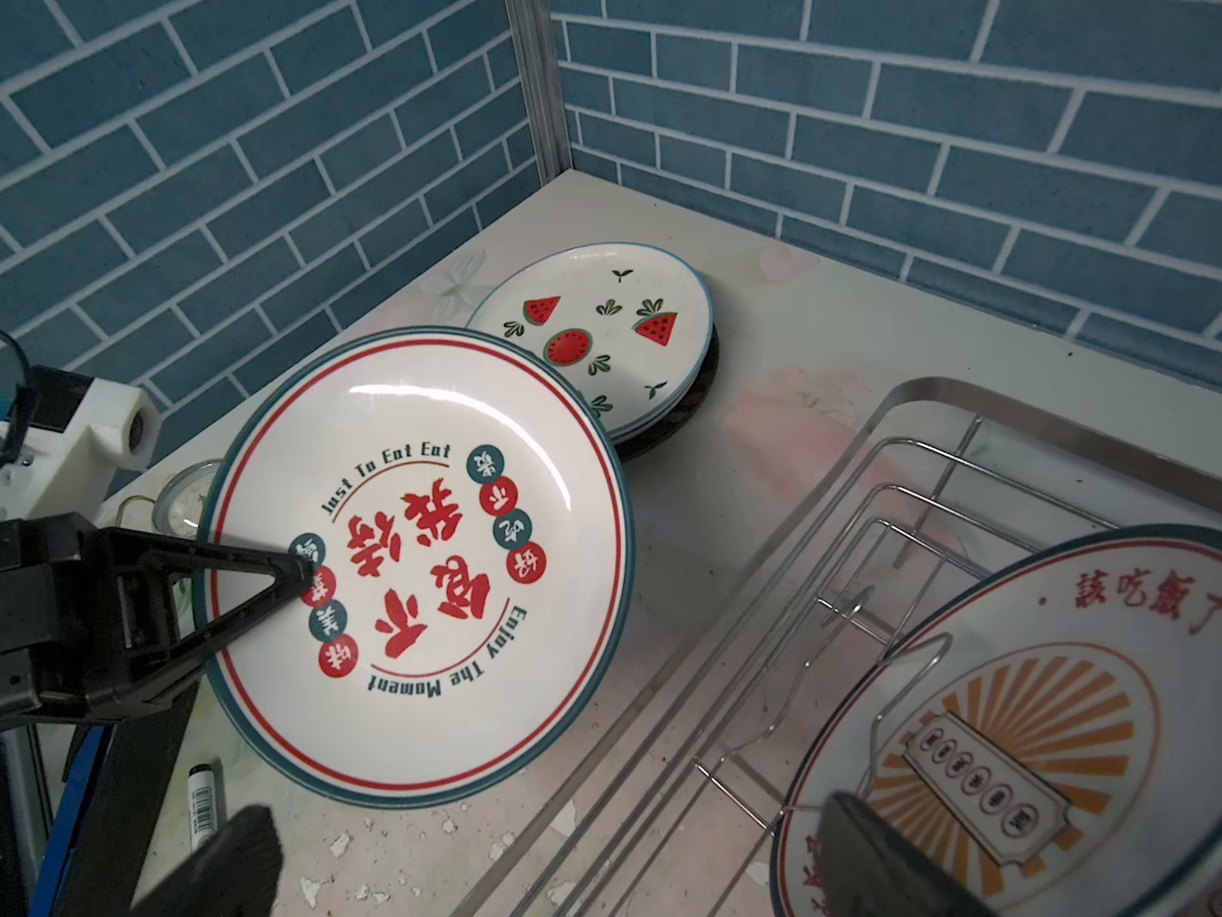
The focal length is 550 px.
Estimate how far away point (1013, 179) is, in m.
0.383
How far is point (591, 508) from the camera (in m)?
0.248
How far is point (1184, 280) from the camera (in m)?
0.349
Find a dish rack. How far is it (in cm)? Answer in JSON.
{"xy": [637, 892], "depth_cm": 27.2}
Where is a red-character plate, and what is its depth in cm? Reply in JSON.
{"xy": [425, 463], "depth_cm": 27.2}
